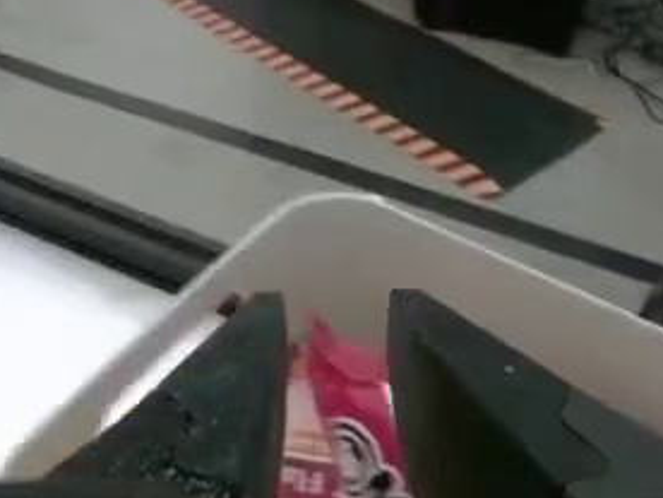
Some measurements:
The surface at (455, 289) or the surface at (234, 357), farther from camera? the surface at (455, 289)
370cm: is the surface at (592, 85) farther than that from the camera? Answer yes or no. no
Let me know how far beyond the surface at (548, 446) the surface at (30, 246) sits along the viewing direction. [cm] 24.1cm
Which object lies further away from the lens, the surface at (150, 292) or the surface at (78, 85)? the surface at (78, 85)
